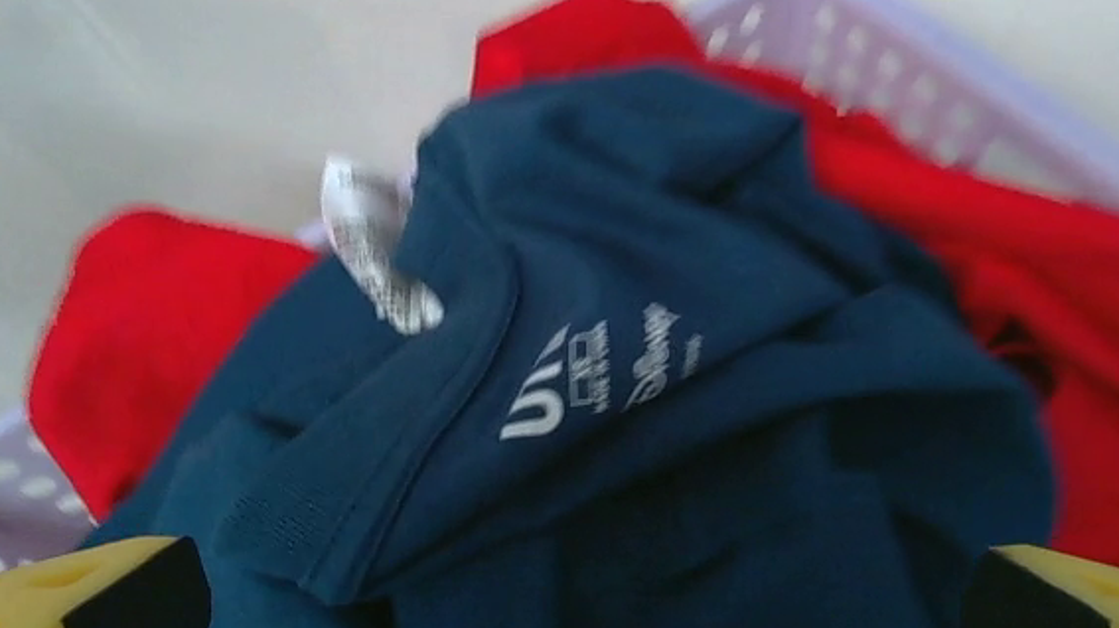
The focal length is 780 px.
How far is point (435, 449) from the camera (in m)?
0.14
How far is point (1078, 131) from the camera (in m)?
0.21
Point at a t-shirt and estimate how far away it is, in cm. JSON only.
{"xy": [695, 421], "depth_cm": 14.6}
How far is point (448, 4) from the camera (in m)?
0.40
